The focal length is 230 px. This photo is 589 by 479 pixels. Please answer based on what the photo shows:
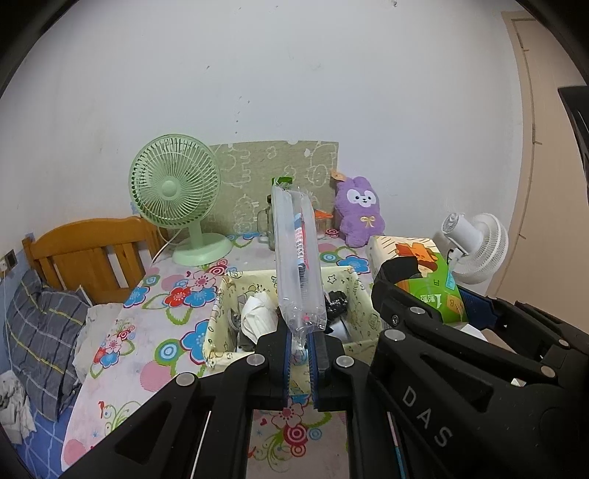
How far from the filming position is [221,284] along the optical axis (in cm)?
29.5

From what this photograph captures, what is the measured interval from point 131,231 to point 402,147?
0.94m

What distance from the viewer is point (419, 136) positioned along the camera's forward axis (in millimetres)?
622

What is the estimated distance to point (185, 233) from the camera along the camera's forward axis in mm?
659

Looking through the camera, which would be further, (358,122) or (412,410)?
(358,122)

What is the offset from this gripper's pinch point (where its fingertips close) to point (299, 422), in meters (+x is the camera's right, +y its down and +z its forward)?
(0.003, 0.159, 0.086)

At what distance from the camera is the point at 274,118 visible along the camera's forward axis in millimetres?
556

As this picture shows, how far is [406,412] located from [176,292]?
485mm

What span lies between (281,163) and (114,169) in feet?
1.85

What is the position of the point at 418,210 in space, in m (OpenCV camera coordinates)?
(0.458, -0.177, 0.759)

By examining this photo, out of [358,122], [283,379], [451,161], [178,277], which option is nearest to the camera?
[283,379]

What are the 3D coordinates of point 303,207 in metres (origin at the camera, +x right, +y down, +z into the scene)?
(0.004, -0.029, 0.129)

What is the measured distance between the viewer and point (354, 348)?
20.6 cm

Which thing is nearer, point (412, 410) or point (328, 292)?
point (412, 410)

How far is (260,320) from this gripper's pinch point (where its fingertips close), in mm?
132

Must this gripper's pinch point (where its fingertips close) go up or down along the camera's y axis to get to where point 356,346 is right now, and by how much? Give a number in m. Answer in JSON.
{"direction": "down", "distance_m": 0.052}

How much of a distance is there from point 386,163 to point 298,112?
32.6 centimetres

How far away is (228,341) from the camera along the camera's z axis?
10.25 inches

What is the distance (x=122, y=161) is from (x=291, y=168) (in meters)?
0.56

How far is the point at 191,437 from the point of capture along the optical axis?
0.04 m

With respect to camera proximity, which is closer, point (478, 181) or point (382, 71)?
point (382, 71)

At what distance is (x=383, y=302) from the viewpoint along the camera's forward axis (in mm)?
109

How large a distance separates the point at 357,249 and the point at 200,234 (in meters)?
0.43

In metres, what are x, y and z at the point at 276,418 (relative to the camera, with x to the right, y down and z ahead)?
(-0.024, 0.191, 0.220)

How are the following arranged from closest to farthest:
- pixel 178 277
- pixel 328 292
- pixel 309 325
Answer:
1. pixel 309 325
2. pixel 328 292
3. pixel 178 277

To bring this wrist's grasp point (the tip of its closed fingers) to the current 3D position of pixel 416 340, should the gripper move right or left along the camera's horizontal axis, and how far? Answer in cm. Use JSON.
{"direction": "right", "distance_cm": 3.7}

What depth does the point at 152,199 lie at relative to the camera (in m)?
0.40
